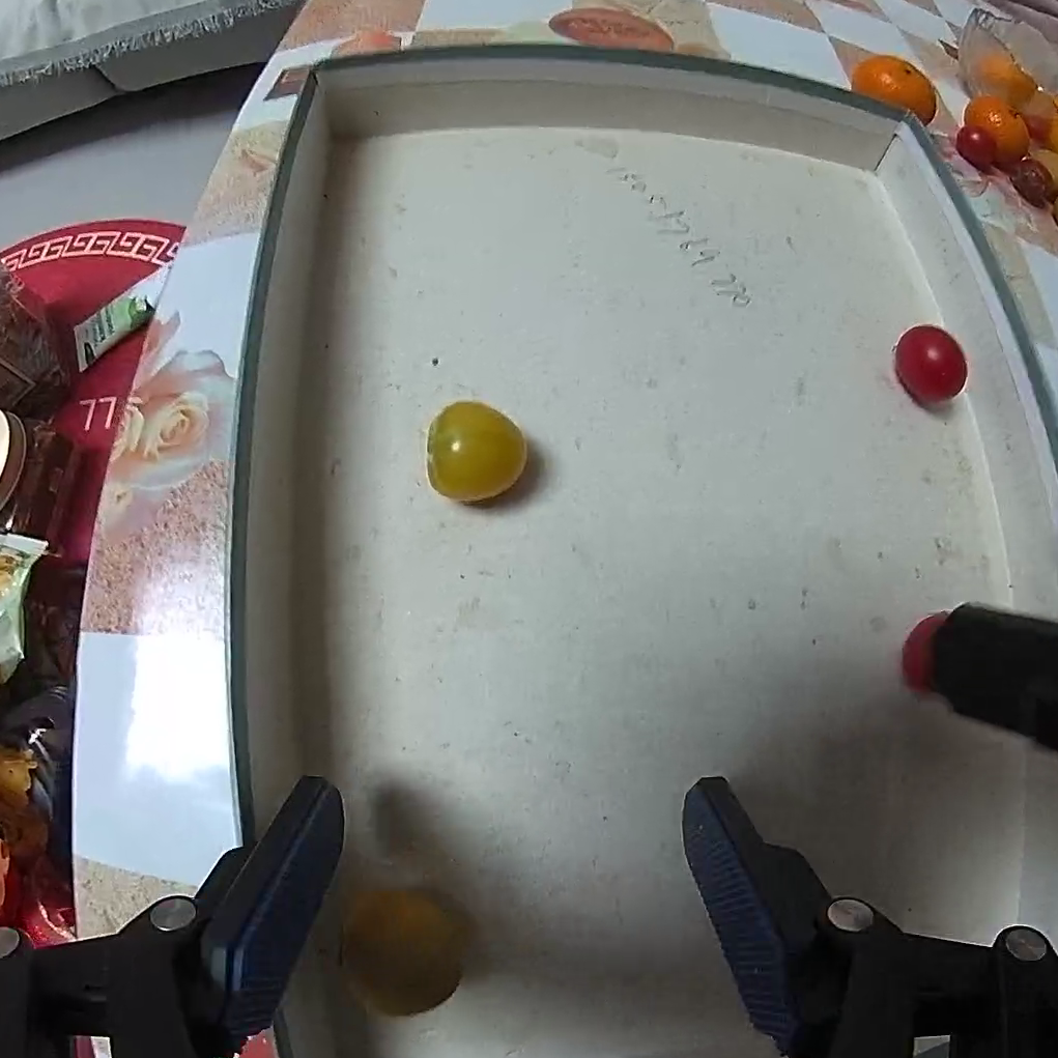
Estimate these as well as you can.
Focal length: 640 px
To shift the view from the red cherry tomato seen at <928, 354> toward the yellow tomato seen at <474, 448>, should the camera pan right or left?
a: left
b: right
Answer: a
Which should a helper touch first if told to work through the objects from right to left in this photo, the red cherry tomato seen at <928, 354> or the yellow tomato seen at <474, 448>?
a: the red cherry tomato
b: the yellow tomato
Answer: a
